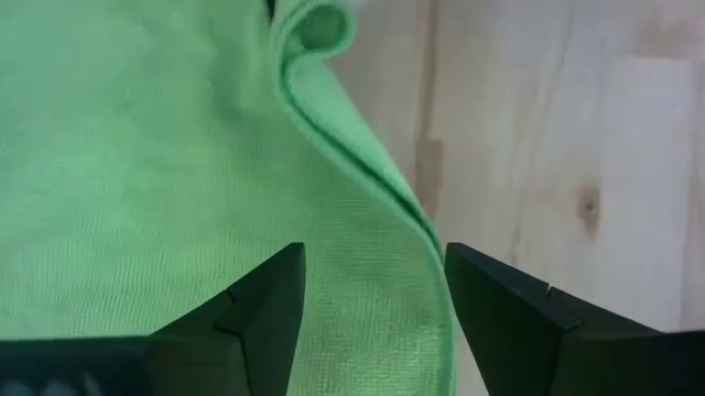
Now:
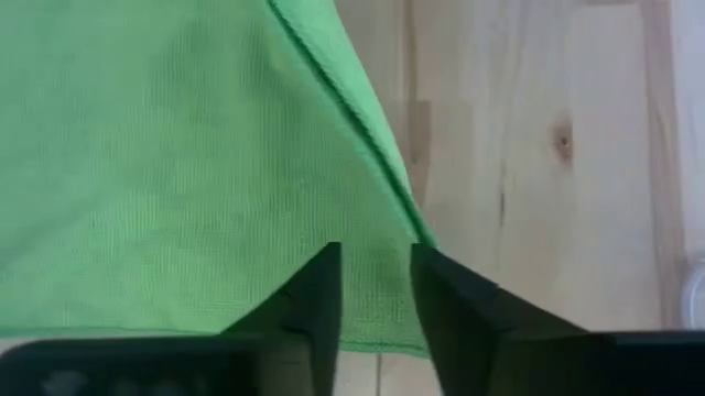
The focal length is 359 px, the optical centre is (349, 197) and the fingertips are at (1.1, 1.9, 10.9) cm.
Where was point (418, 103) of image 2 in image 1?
[429, 141]
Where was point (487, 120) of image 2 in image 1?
[506, 172]
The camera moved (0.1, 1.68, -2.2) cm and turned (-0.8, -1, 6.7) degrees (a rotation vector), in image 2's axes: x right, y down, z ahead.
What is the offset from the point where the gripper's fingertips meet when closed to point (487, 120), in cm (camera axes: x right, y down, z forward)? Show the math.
Same point in image 1: (506, 172)
Lens distortion: small
Corrected for the turn = (506, 172) rotated by (0.8, 1, -6.7) degrees = (509, 148)
Disparity in y = 148 - 120 = 28 px
Pixels from centre = 148 - 197 = -49 px
Depth = (focal length * move down - pixels from centre * move ahead) / disparity = (359 * 1.68 - (-49) * (-2.2)) / 28 = (603.12 - 107.8) / 28 = 495.32 / 28 = 17.7 cm
Right of the camera = (x - centre x) * depth / focal length = (487 - 349) * 17.7 / 359 = 6.8 cm
Down from the camera = (y - centre y) * depth / focal length = (120 - 197) * 17.7 / 359 = -3.8 cm
Offset = (right, down, depth) - fingertips = (6.8, -3.8, 17.7) - (1.1, 1.9, 10.9) = (5.7, -5.7, 6.8) cm
Would the fingertips close on that exact spot? no
